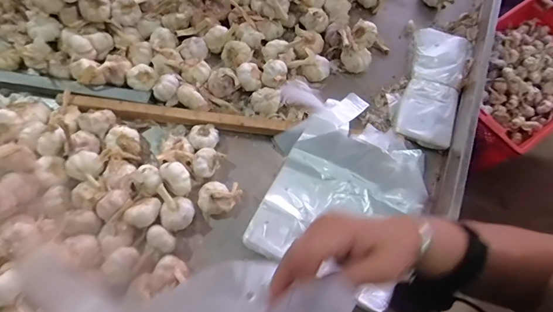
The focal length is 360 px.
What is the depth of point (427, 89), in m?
0.64
